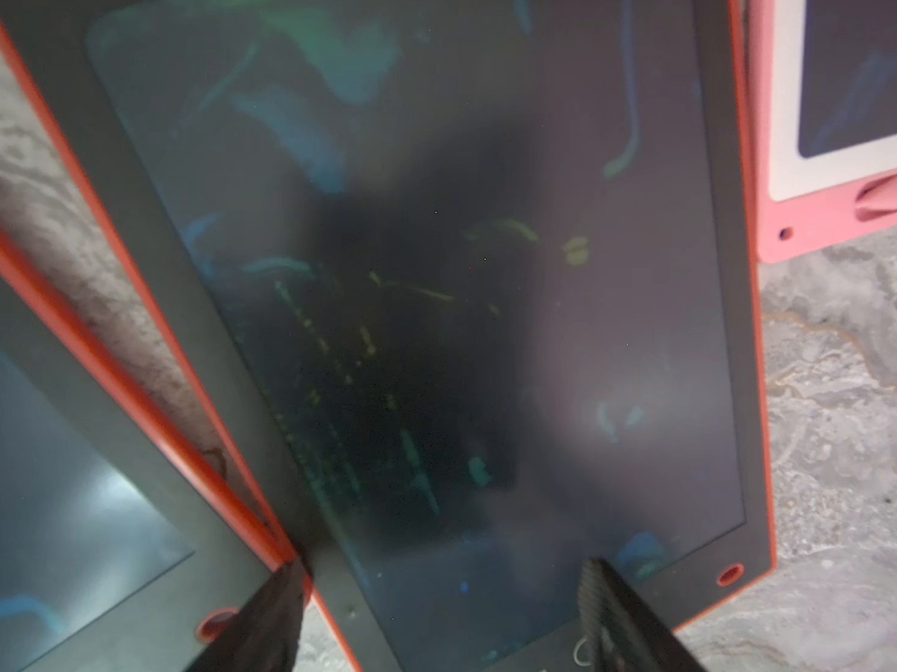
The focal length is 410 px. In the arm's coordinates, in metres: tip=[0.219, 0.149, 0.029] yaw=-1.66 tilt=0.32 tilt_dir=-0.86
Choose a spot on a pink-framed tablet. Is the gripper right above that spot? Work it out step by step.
Pink-framed tablet: at (884, 83)
Spot straight below the gripper: (428, 537)
Gap right in the picture ≈ 0.124 m
Gap up in the picture ≈ 0.113 m
Picture right, in the arm's axes = (cos(yaw), sin(yaw)) = (cos(-1.66), sin(-1.66)) = (-0.089, -0.996)
Picture up, in the arm's axes = (-sin(yaw), cos(yaw)) = (0.996, -0.089)
Move = gap right * picture right + gap up * picture up = 0.124 * (-0.089, -0.996) + 0.113 * (0.996, -0.089) = (0.102, -0.134) m
New position = tip + move = (0.219, 0.149) + (0.102, -0.134) = (0.321, 0.015) m
Distance to move = sqrt(0.102^2 + (-0.134)^2) = 0.168 m
Lined up (within 0.02 m)? 0.168 >= 0.02, so no
